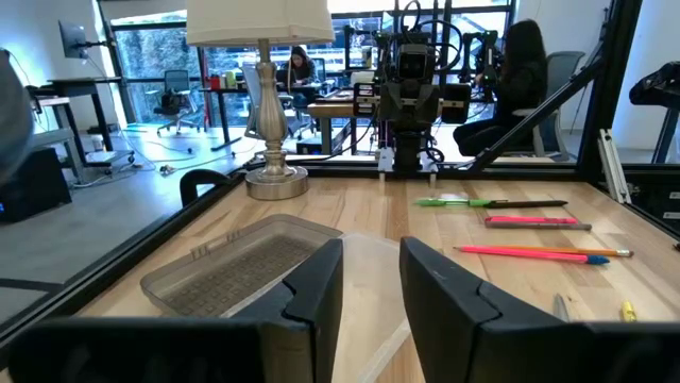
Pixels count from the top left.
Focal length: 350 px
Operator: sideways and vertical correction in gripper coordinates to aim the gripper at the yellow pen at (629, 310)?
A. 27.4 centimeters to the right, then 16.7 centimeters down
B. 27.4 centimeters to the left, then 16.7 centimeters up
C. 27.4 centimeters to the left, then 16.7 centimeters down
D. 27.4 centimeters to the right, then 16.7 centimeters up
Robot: A
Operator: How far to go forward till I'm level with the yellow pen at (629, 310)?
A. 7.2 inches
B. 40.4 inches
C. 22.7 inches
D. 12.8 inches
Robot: A
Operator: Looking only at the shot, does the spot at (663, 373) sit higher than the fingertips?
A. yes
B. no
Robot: B
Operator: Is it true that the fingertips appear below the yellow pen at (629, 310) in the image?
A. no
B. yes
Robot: A
